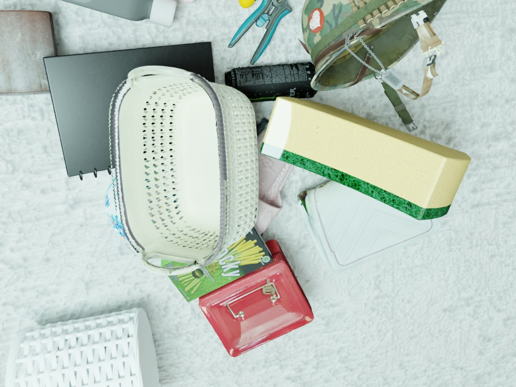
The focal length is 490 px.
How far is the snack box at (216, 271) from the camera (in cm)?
74.4
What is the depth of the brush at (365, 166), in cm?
66.9
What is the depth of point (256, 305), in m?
0.76
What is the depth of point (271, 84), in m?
0.71
